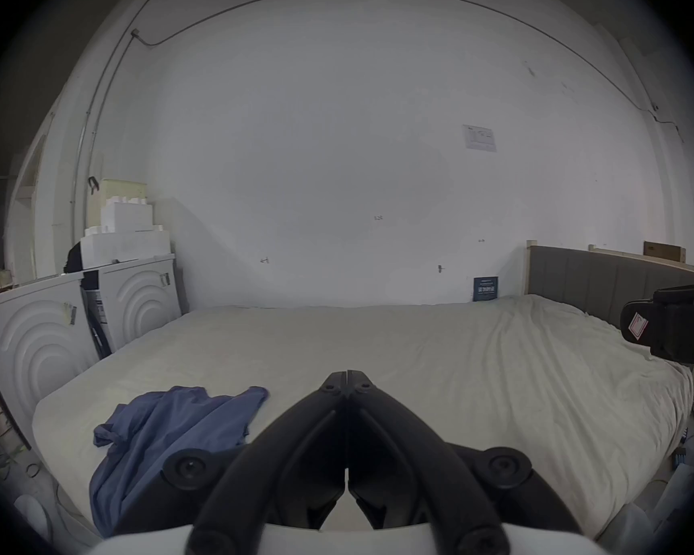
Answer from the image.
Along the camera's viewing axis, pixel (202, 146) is 113.4cm out.
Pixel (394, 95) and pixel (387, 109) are 11.2cm apart.
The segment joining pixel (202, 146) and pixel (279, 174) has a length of 62.9cm.
